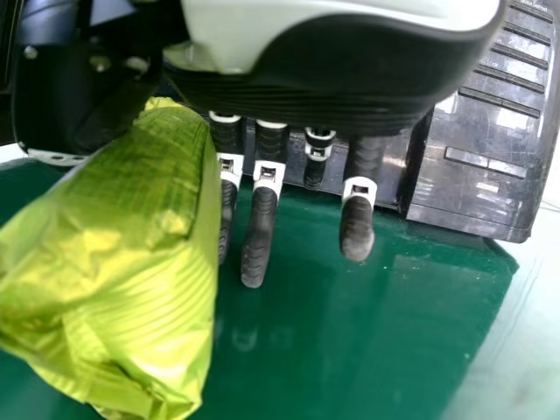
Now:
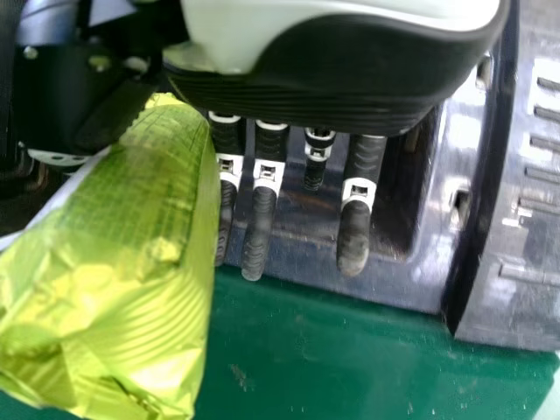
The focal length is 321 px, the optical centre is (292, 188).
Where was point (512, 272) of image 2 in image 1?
[457, 155]
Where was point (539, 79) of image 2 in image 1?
out of view
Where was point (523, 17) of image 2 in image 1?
out of view
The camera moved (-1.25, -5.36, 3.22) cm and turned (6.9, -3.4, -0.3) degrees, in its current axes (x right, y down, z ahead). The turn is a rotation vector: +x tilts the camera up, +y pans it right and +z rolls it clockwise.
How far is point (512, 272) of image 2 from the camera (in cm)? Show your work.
Same point in image 1: (457, 155)
Lens distortion: too large to triangulate
Estimated depth ≈ 17.7 cm
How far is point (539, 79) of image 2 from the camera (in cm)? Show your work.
Same point in image 1: out of view, so can't triangulate
Estimated depth ≈ 15.3 cm
